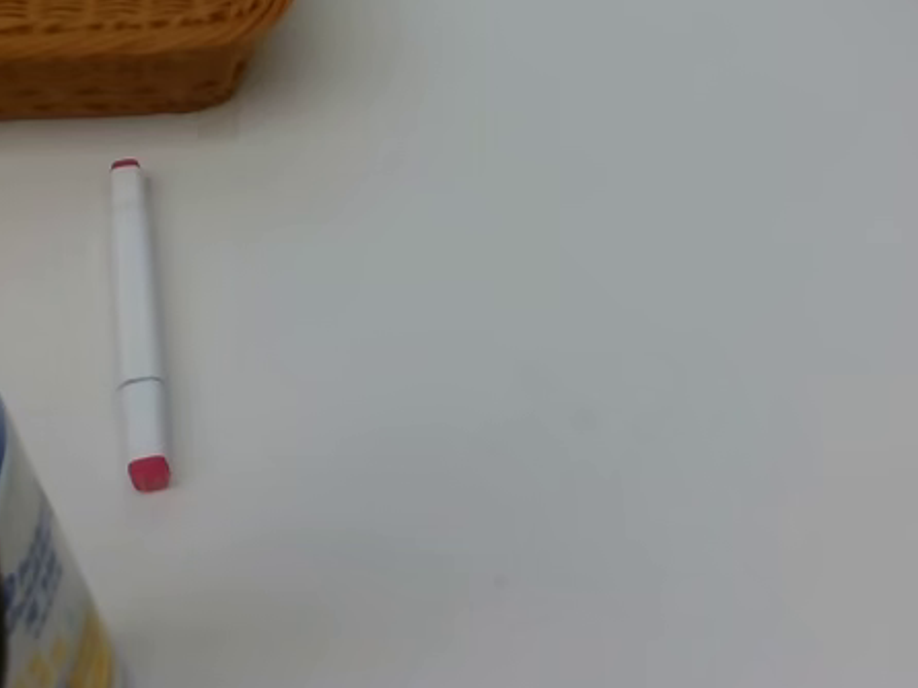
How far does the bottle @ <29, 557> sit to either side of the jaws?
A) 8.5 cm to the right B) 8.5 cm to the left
B
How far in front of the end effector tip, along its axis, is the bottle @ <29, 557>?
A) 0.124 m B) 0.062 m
A
